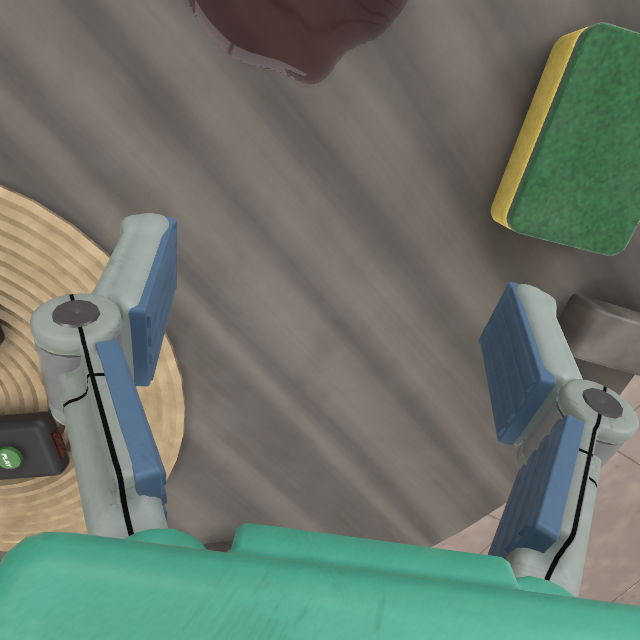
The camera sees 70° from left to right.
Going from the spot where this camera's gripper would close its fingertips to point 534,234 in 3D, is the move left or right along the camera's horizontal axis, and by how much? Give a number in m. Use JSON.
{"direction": "right", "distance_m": 0.104}

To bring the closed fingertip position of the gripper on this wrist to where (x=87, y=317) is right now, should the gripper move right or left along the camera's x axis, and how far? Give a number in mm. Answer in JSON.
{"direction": "left", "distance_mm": 47}

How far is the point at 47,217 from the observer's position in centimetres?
25.5

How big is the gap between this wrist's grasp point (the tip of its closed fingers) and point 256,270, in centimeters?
15.4

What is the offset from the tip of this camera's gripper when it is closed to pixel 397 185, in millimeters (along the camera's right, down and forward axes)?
(38, -68, 127)

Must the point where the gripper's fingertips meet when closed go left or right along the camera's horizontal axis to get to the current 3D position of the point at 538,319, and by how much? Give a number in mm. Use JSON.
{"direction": "right", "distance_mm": 49}

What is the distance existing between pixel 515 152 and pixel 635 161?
0.054 meters

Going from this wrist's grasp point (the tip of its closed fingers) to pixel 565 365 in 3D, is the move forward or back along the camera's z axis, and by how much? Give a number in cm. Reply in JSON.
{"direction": "back", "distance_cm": 2.6}

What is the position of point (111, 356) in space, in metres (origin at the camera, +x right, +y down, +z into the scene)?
(-0.036, 0.006, 0.078)

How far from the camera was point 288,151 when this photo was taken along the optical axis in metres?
0.246

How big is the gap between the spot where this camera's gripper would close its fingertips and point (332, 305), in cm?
15.5

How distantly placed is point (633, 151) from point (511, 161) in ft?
0.178

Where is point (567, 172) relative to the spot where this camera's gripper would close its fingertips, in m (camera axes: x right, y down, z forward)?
(0.115, -0.065, 0.094)

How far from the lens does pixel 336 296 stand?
0.279 metres

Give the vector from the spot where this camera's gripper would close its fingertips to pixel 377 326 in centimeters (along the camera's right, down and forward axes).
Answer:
(3.1, 1.1, 16.1)

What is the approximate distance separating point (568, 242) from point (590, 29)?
94 millimetres

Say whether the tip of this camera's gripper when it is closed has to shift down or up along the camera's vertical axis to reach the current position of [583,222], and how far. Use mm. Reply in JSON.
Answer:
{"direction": "up", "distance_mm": 43}

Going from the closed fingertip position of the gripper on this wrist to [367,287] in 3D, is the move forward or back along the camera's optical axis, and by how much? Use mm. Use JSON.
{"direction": "forward", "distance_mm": 150}

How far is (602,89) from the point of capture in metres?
0.207

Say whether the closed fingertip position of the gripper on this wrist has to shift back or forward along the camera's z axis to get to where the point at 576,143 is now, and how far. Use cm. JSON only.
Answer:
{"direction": "forward", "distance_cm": 8.9}
